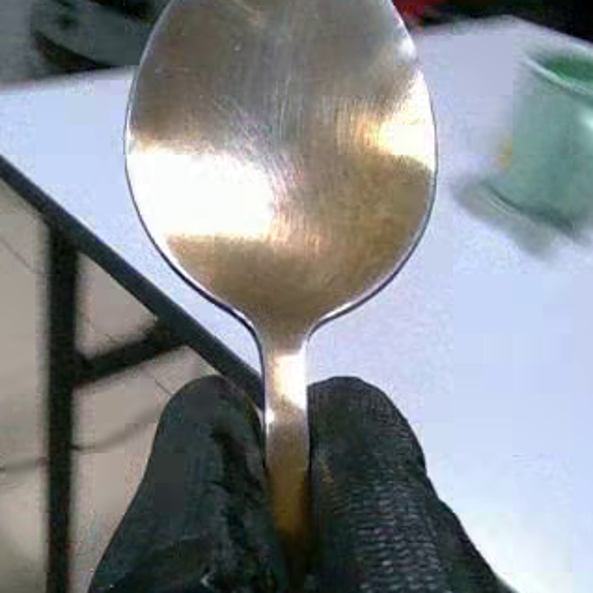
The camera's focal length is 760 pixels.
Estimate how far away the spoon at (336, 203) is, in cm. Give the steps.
Actual size ~ 4.3 cm
Edge pixels: (179, 274), (434, 161)
Size in pixels = sqrt((434 - 179)**2 + (274 - 161)**2) = 279 px
Distance = focal length * actual size / size in pixels = 760 * 4.3 / 279 = 11.7 cm
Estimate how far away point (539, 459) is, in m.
0.289
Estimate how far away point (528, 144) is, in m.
0.435
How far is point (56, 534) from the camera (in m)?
0.729
